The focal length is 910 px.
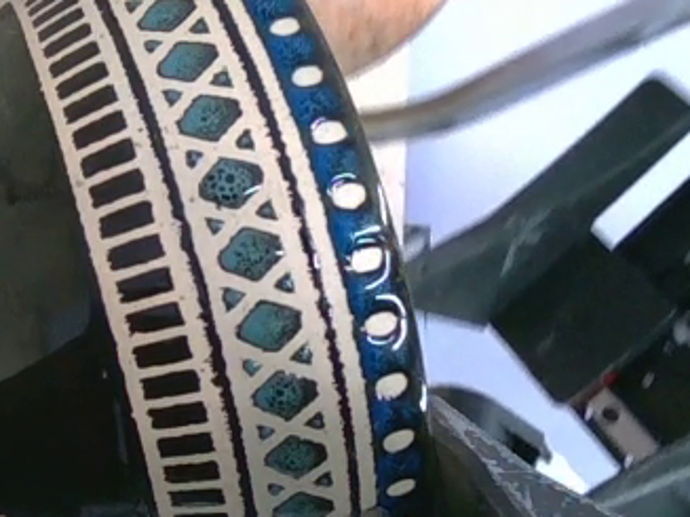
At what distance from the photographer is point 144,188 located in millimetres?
100

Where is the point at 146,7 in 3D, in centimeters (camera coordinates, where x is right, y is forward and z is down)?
(-2.4, 10.9, -3.1)

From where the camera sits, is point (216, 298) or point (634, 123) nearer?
point (216, 298)

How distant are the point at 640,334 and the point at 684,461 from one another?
0.068 metres

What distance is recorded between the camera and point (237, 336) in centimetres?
10.1

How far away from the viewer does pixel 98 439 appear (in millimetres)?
104

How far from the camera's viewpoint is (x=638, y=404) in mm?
302

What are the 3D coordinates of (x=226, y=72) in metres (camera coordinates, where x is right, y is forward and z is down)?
(-0.014, 0.105, -0.022)

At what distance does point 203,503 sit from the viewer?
0.107 m

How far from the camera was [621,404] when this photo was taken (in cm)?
30.3

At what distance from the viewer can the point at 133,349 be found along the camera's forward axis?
0.329 feet

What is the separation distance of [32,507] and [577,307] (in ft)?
0.739

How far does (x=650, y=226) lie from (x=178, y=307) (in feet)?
0.772

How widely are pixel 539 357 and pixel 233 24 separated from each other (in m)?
0.225

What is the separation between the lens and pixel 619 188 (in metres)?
0.296

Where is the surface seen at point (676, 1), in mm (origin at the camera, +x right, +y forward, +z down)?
(94, 273, -74)

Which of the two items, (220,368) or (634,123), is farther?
(634,123)

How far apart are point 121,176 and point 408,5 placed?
0.167m

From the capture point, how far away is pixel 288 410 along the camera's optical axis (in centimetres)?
10.4
